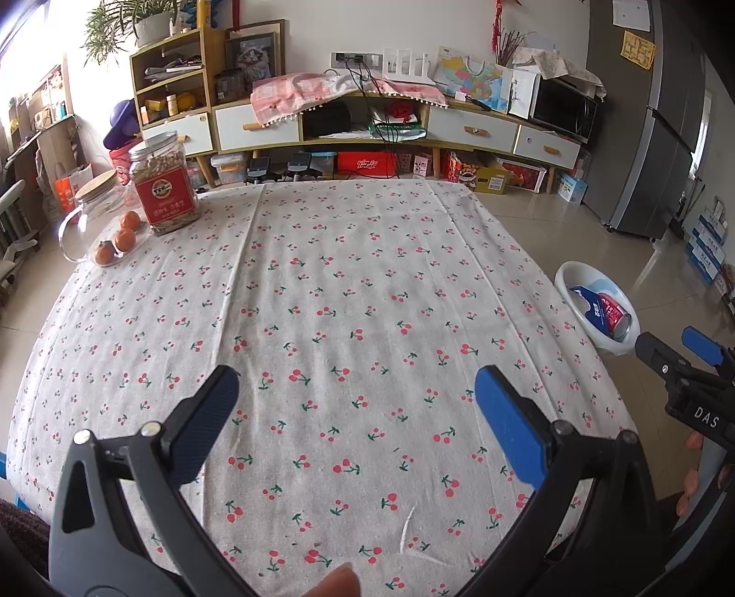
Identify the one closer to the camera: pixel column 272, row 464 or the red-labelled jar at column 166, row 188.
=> Should be pixel column 272, row 464.
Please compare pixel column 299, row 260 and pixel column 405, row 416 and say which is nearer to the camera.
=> pixel column 405, row 416
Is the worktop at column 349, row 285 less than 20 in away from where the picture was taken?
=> Yep.
